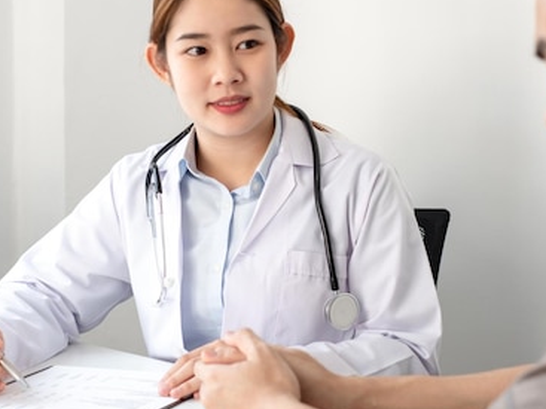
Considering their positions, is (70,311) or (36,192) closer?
(70,311)

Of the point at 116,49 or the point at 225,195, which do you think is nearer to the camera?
the point at 225,195

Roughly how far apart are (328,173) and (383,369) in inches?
16.1

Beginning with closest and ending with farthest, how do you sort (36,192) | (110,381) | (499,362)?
1. (110,381)
2. (499,362)
3. (36,192)

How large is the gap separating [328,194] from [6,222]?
1.30 meters

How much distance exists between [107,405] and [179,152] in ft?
2.06

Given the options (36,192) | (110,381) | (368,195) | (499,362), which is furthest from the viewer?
(36,192)

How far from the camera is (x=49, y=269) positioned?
1636mm

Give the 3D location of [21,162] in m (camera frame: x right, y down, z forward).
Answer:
(-0.72, -0.12, 2.56)

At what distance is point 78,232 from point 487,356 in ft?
3.22

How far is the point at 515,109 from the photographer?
1942 millimetres

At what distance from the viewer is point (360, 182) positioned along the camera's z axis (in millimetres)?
1571

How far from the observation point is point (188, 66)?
1586 millimetres

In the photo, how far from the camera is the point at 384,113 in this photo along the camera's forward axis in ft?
7.45

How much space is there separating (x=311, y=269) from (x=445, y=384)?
1.52 feet

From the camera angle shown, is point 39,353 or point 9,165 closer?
point 39,353

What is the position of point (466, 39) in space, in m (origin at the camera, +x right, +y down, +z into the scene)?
(0.44, -0.37, 2.03)

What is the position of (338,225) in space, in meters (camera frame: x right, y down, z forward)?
(0.11, 0.04, 1.55)

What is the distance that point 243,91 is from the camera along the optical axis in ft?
5.16

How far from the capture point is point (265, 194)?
61.5 inches

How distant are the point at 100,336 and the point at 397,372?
60.2 inches

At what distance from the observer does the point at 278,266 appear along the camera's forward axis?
5.01 ft

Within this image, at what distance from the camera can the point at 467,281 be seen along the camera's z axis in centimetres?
211
